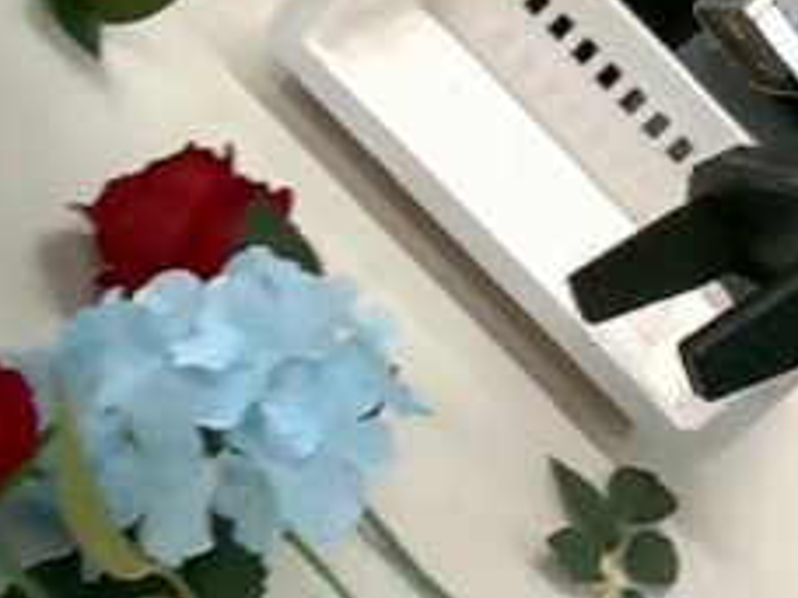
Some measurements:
Q1. For a narrow frame that holds only half the photo, left or right, which half should go in so the pale blue bloom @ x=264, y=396 is included?
A1. Left.

Q2. For the longest reach from an image edge to the pale blue bloom, should the arm enter from the right or left edge?
A2. Right.

